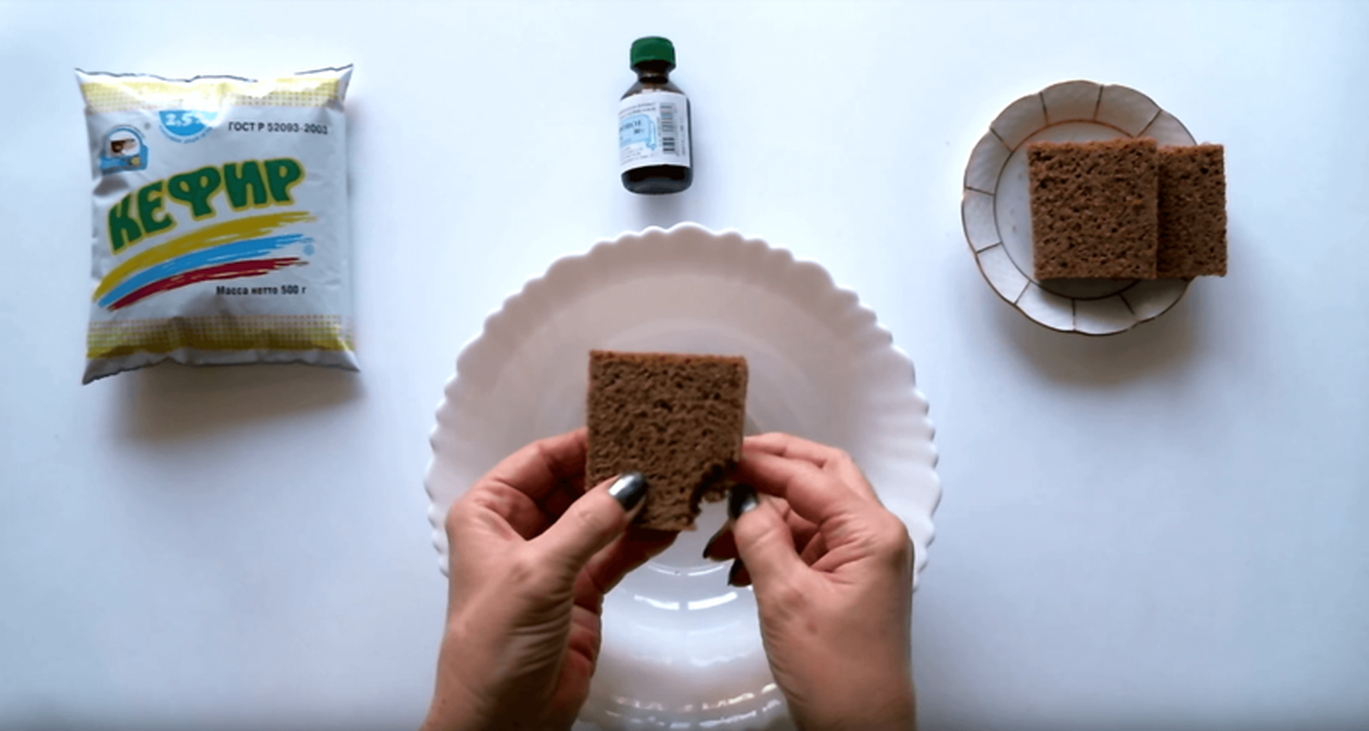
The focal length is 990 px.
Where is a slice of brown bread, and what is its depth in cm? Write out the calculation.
Pixel: (666, 427)
Edge pixels: (644, 353), (693, 524)
Size in the image = sqrt((693 - 644)**2 + (524 - 353)**2) = 178 px
Real size ~ 8.0 cm
Depth = focal length * real size / size in the image = 990 * 8.0 / 178 = 44.5 cm
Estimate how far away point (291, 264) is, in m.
0.580
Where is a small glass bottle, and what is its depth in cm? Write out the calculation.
Pixel: (654, 124)
Edge pixels: (651, 38), (657, 194)
Size in the image = sqrt((657 - 651)**2 + (194 - 38)**2) = 156 px
Real size ~ 8.9 cm
Depth = focal length * real size / size in the image = 990 * 8.9 / 156 = 56.5 cm
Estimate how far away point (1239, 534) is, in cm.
57.2
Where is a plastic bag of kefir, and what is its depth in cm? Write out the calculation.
Pixel: (218, 221)
Edge pixels: (214, 77), (225, 362)
Size in the image = sqrt((225 - 214)**2 + (362 - 77)**2) = 285 px
Real size ~ 16.7 cm
Depth = focal length * real size / size in the image = 990 * 16.7 / 285 = 58.0 cm
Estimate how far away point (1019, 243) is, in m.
0.579
